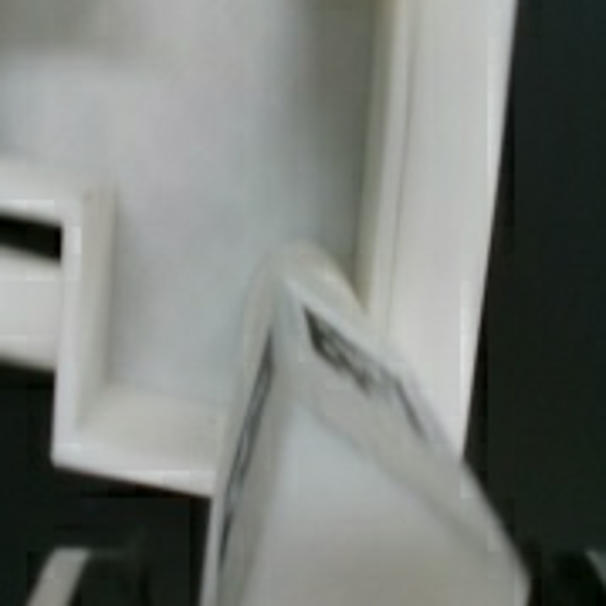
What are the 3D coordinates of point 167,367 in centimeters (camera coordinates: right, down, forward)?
(-3.6, 1.0, 14.3)

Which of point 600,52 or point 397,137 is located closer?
point 397,137

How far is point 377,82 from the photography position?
0.422 feet

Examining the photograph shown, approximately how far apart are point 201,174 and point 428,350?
6.3cm

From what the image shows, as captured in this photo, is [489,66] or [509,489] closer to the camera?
[489,66]

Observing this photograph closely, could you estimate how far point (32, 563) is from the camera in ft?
0.490

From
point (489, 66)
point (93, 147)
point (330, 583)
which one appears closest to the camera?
point (330, 583)

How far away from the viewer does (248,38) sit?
135mm

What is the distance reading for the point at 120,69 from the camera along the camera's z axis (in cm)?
13.5

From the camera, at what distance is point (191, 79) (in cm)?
13.6

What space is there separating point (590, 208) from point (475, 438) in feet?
0.152

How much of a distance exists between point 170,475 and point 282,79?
6.2cm

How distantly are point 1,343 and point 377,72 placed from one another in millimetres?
97

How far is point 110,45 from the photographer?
0.134 metres

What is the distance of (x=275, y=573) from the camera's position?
0.062 m

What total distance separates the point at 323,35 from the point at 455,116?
0.124 ft

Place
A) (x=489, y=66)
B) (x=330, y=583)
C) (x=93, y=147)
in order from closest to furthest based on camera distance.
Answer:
(x=330, y=583), (x=489, y=66), (x=93, y=147)

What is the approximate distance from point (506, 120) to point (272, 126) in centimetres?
6.1

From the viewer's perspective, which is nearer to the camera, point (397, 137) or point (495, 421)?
point (397, 137)

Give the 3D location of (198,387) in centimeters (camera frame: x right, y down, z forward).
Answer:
(-2.8, 1.3, 14.4)

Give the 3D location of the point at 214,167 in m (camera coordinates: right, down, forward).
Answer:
(-0.023, -0.020, 0.138)

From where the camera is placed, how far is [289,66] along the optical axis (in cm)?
13.6

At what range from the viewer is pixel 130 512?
149mm
